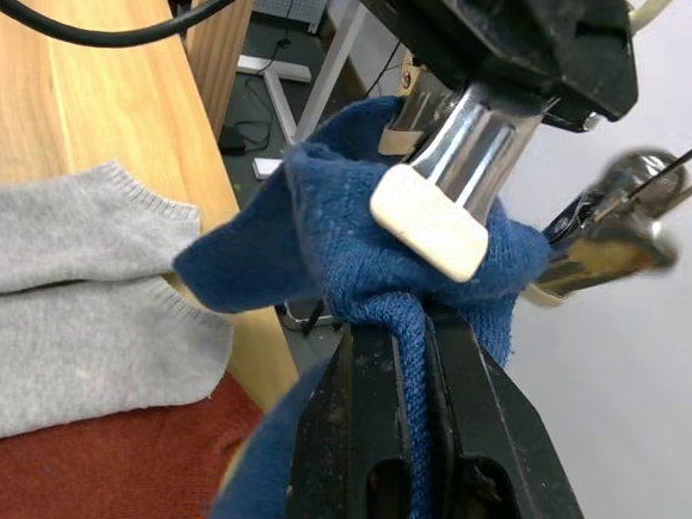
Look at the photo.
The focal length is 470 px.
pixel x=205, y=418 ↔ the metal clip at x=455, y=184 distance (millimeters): 210
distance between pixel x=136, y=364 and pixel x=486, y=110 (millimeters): 221
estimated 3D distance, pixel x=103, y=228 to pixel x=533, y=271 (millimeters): 263
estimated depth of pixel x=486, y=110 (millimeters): 82
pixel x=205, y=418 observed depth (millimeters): 244
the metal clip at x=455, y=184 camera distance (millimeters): 82
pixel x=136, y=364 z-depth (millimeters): 240
